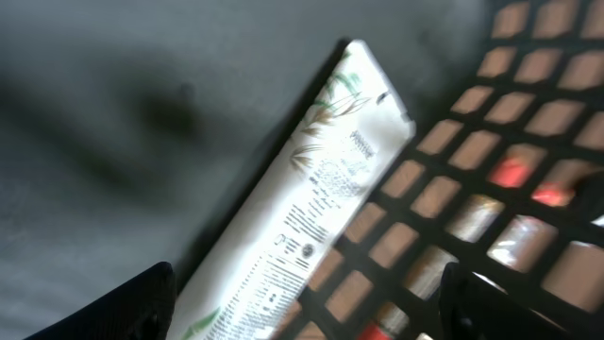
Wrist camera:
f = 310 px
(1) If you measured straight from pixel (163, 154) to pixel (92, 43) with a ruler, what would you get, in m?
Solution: 0.049 m
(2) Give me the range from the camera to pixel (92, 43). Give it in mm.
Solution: 112 mm
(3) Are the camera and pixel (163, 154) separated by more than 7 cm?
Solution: yes
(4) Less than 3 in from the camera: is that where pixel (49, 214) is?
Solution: no
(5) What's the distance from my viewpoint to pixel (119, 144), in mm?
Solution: 126 mm
